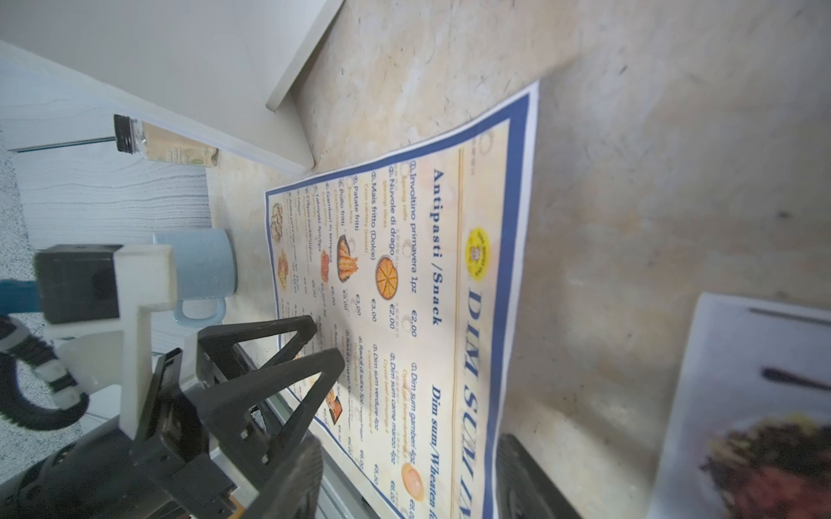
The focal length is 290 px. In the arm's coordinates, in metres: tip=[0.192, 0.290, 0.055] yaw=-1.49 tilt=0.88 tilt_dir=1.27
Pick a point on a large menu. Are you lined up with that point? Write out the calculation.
Large menu: at (396, 236)
Where the gripper would land if lowered straight down: (485, 393)
Error right in the picture ≈ -0.053 m
Error up in the picture ≈ 0.059 m
Picture right, in the arm's axes = (cos(yaw), sin(yaw)) = (cos(-1.49), sin(-1.49)) = (0.081, -0.997)
Picture up, in the arm's axes = (-sin(yaw), cos(yaw)) = (0.997, 0.081)
Move = error right × picture right + error up × picture up = -0.053 × (0.081, -0.997) + 0.059 × (0.997, 0.081) = (0.055, 0.058) m
New position = tip + move = (0.192, 0.290) + (0.055, 0.058) = (0.247, 0.348) m
Distance to move = √(0.055² + 0.058²) = 0.080 m
Lined up (within 0.02 m)? 0.080 ≥ 0.02, so no
